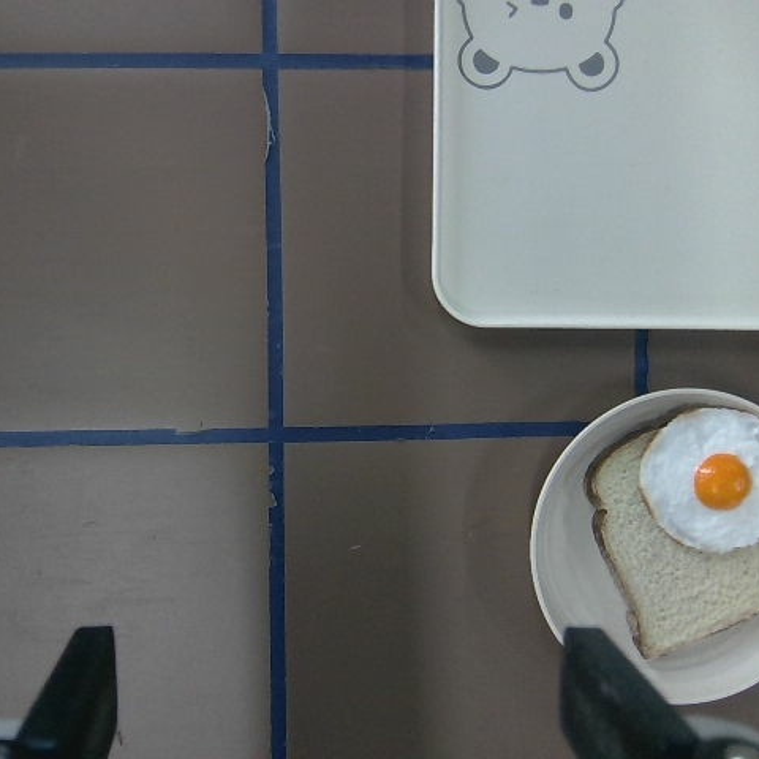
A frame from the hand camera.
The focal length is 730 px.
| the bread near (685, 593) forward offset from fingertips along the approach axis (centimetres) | 29.6 |
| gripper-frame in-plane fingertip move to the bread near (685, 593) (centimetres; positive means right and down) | (+24.5, +11.1) |
